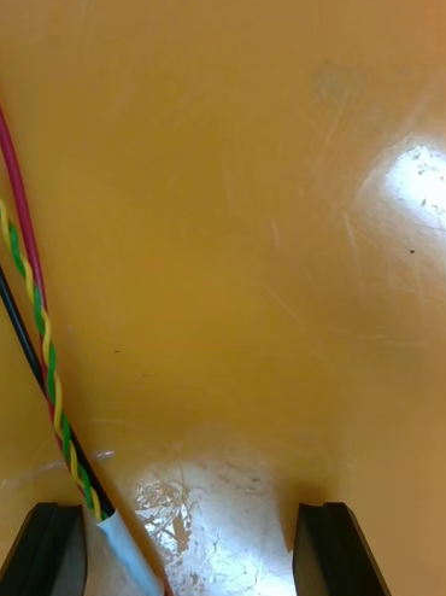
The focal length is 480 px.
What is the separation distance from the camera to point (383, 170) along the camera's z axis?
0.09 meters

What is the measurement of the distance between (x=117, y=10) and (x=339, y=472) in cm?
9.6

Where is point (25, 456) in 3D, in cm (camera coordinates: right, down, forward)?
(-3.9, 3.2, 9.3)

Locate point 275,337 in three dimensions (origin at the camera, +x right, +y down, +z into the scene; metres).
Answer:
(0.010, 0.007, 0.092)

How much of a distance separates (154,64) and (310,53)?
0.083 ft

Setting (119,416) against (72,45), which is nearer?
(72,45)

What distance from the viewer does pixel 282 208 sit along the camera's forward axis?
8.4 centimetres

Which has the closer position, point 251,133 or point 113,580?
point 251,133

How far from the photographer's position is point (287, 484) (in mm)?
102

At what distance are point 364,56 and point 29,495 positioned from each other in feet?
0.34

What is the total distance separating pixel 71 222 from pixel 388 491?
8.6cm

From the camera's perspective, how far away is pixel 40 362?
88 millimetres

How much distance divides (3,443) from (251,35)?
0.09 meters

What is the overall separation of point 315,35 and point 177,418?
73mm

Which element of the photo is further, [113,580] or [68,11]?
[113,580]

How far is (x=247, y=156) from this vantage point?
81 millimetres

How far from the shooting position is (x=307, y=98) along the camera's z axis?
3.13 inches

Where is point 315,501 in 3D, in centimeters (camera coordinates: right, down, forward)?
(2.0, 4.4, 10.4)

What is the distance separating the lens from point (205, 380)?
0.305 ft

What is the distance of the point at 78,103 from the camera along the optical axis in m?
0.07

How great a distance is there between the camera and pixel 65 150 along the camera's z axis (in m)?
0.08
